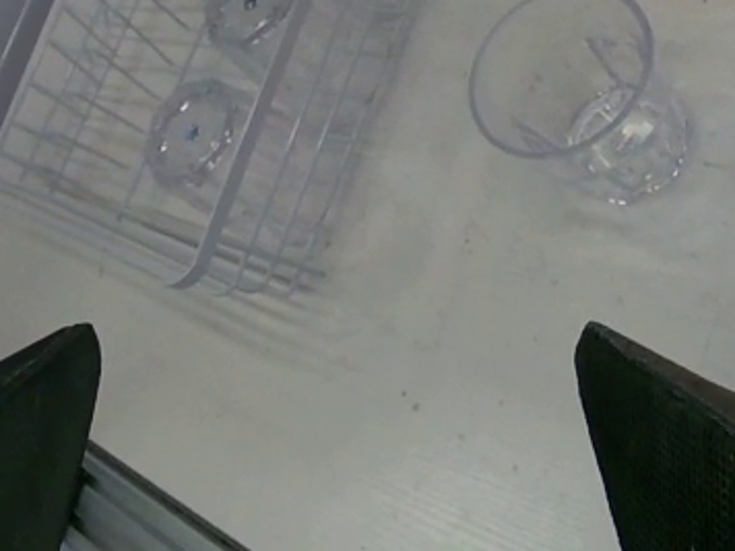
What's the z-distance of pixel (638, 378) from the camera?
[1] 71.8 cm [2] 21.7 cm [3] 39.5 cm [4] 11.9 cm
[4] 11.9 cm
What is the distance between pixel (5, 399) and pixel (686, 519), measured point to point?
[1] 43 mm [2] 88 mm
[2] 88 mm
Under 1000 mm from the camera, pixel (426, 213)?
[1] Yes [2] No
[1] Yes
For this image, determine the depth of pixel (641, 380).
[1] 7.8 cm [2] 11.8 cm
[2] 11.8 cm
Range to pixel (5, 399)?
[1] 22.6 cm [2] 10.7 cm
[2] 10.7 cm
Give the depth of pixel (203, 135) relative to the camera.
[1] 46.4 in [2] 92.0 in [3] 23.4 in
[3] 23.4 in
